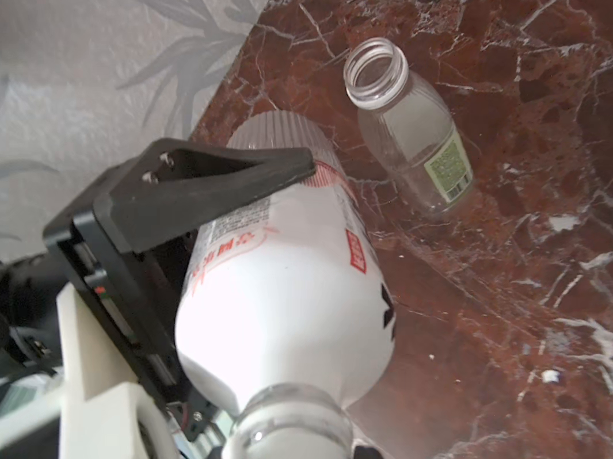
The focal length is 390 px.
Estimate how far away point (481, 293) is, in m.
0.36
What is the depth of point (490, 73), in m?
0.41
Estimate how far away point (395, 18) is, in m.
0.50
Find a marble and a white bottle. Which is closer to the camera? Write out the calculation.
Marble: pixel (609, 417), depth ≈ 28.6 cm
White bottle: pixel (286, 328), depth ≈ 10.8 cm
Comparison: 10.8 < 28.6
Closer: white bottle
